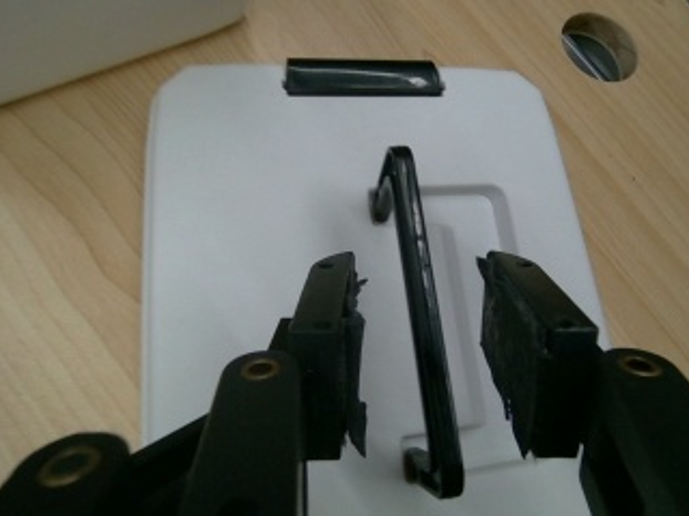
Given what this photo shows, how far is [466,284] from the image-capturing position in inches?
7.34

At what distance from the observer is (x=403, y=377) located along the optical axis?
0.170 meters

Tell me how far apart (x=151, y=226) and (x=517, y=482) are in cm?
16.2

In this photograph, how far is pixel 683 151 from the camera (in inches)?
9.75

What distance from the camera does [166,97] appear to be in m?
0.191

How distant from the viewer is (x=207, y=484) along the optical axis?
52 millimetres

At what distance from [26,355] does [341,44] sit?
0.196m

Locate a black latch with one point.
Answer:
[362,76]

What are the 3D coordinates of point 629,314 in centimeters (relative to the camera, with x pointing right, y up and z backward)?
(13.7, -2.7, -21.3)

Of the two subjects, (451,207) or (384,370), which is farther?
(451,207)

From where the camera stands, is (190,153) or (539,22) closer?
(190,153)

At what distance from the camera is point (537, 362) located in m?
0.073

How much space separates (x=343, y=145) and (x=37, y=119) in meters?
0.132

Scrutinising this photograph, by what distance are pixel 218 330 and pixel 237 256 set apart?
27 mm

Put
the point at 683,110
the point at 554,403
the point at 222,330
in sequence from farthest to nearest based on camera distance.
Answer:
1. the point at 683,110
2. the point at 222,330
3. the point at 554,403

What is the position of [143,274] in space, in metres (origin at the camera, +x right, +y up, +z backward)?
(-0.074, -0.006, -0.178)

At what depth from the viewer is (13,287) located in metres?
0.188

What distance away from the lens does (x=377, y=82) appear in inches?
8.03
